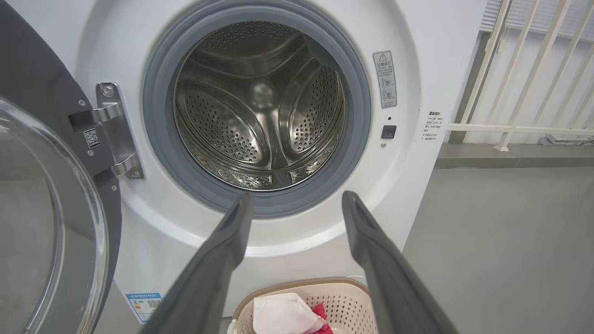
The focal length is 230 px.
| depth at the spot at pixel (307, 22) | 291 millimeters |
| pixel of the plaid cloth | Not in this picture |
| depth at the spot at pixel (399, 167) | 412 millimeters |
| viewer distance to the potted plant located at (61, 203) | No potted plant in this image |
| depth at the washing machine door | 215 millimeters |
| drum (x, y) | (260, 107) |
